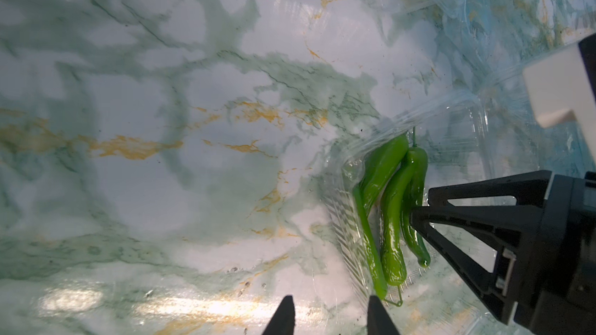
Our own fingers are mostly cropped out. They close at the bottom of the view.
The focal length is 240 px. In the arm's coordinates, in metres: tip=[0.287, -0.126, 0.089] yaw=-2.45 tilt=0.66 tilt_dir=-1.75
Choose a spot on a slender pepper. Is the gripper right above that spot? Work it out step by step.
Slender pepper: at (391, 199)
Spot straight below the gripper: (267, 248)
Gap right in the image: about 0.089 m
Gap up in the image: about 0.026 m
Image right, in the arm's axes = (cos(yaw), sin(yaw)) = (cos(-2.45), sin(-2.45)) = (-0.770, -0.638)
Image up, in the arm's axes = (-sin(yaw), cos(yaw)) = (0.638, -0.770)
Move = gap right * image right + gap up * image up = 0.089 * (-0.770, -0.638) + 0.026 * (0.638, -0.770) = (-0.052, -0.077) m
Target = tip + move = (0.287, -0.126) + (-0.052, -0.077) = (0.235, -0.203) m
Distance to move = sqrt((-0.052)^2 + (-0.077)^2) = 0.093 m
Lined up (within 0.02 m)? 0.093 >= 0.02, so no
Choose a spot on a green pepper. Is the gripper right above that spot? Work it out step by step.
Green pepper: at (368, 239)
Spot straight below the gripper: (267, 248)
Gap right in the image: about 0.067 m
Gap up in the image: about 0.001 m
Image right, in the arm's axes = (cos(yaw), sin(yaw)) = (cos(-2.45), sin(-2.45)) = (-0.770, -0.638)
Image up, in the arm's axes = (-sin(yaw), cos(yaw)) = (0.638, -0.770)
Move = gap right * image right + gap up * image up = 0.067 * (-0.770, -0.638) + 0.001 * (0.638, -0.770) = (-0.051, -0.044) m
Target = tip + move = (0.287, -0.126) + (-0.051, -0.044) = (0.236, -0.170) m
Distance to move = sqrt((-0.051)^2 + (-0.044)^2) = 0.067 m
Lined up (within 0.02 m)? 0.067 >= 0.02, so no
